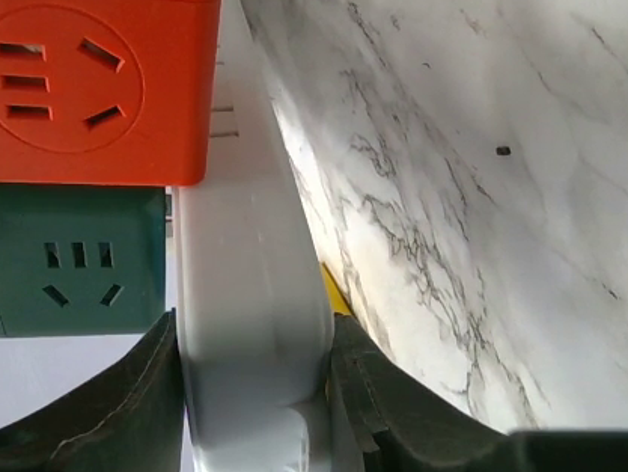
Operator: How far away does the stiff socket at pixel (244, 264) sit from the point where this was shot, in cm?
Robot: Approx. 11.9 centimeters
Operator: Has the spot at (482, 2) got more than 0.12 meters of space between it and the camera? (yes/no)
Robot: Yes
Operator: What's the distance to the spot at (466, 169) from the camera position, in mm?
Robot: Approx. 199 millimeters
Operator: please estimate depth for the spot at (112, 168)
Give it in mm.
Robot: Approx. 125 millimeters
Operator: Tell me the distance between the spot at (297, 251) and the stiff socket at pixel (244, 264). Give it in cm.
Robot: Approx. 1.1 centimeters
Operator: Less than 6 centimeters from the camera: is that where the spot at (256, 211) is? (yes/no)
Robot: No
